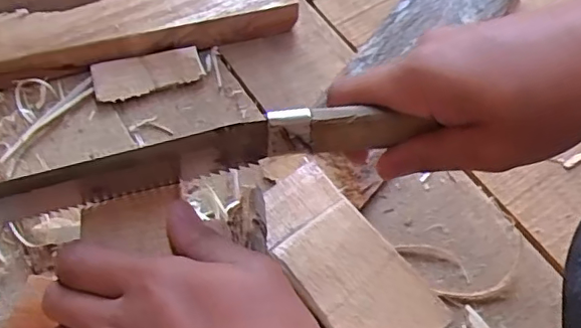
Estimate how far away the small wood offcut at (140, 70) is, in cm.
43.4
